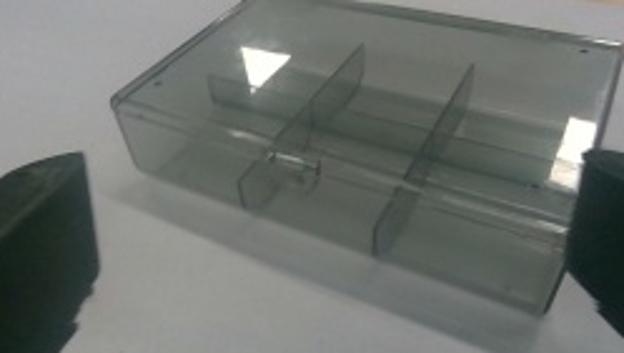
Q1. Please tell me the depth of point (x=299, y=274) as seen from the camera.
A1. 21.2 cm

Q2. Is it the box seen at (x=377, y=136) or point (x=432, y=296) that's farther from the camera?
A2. the box seen at (x=377, y=136)

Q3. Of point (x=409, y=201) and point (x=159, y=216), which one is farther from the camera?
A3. point (x=159, y=216)

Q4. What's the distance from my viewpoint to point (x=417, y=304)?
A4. 19.9 cm

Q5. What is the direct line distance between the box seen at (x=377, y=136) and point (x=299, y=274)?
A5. 9.1 cm

